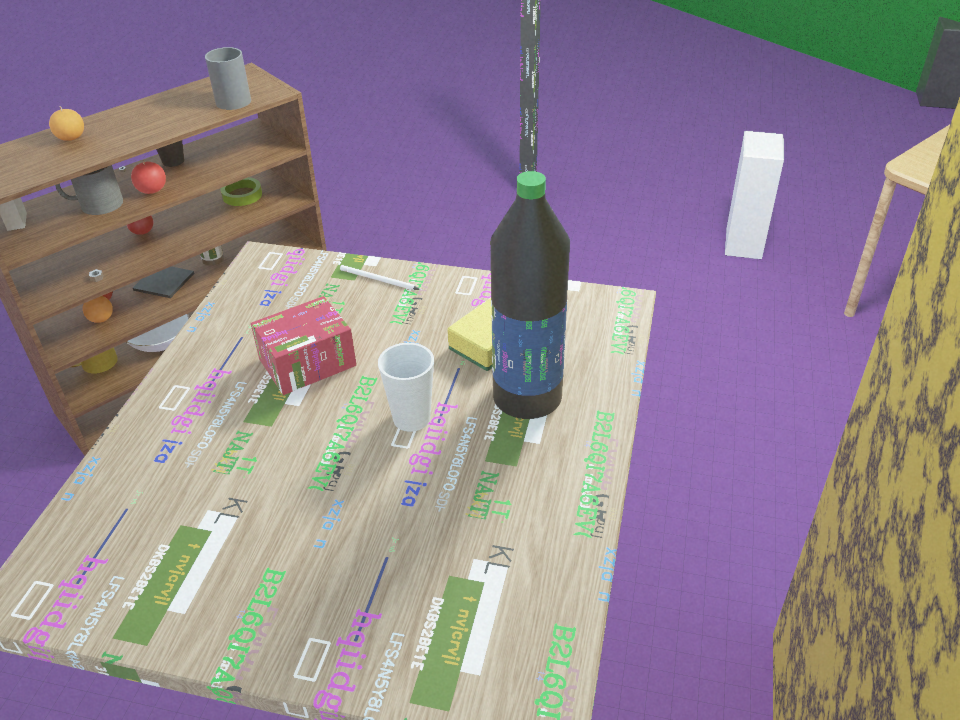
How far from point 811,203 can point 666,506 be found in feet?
4.66

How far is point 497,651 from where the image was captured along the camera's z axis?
882 millimetres

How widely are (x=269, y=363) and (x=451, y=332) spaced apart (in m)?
0.24

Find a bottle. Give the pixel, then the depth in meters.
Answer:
(529, 303), 0.999 meters

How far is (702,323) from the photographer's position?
252.0cm

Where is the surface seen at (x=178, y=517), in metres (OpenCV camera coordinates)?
(-0.337, 0.176, 1.015)

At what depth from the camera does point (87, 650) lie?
892 mm

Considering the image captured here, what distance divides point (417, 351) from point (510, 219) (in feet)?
0.70

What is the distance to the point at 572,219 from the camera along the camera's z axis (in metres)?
2.93

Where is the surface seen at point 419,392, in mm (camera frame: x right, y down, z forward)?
(-71, 38, 1060)

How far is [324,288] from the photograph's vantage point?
1.33m

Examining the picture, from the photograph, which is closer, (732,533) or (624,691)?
(624,691)

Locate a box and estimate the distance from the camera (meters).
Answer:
(304, 344), 1.136 meters

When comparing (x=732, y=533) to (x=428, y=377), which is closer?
(x=428, y=377)

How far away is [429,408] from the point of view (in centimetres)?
110.0

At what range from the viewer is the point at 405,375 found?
1.11 metres

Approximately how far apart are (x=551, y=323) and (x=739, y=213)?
5.921 feet

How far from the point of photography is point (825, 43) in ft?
12.33

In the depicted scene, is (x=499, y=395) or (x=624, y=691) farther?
(x=624, y=691)
